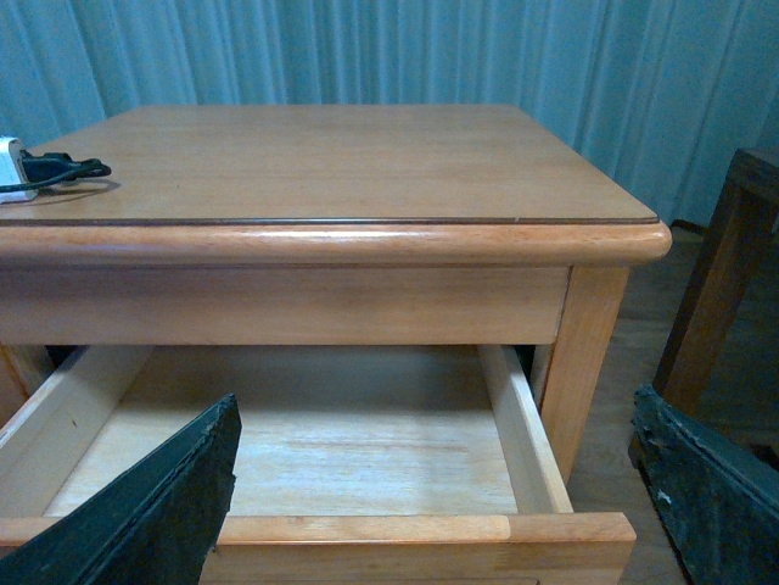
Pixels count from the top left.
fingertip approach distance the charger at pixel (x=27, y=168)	22.1 cm
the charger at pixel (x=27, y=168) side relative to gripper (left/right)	Left
